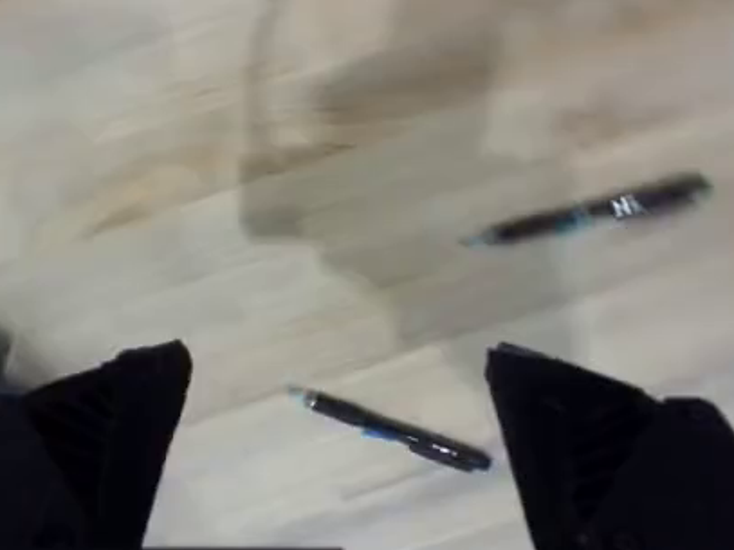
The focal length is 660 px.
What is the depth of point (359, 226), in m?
0.401
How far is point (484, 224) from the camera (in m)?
0.402
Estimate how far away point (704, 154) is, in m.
0.389
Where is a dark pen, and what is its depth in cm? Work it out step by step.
Position in the image: (430, 446)
Endpoints: (293, 396), (488, 466)
Apparent size = √((488 - 293)² + (466 - 396)²) = 207 px
Physical size ≈ 13.9 cm
Depth = focal length · physical size / apparent size = 660 · 13.9 / 207 = 44.3 cm
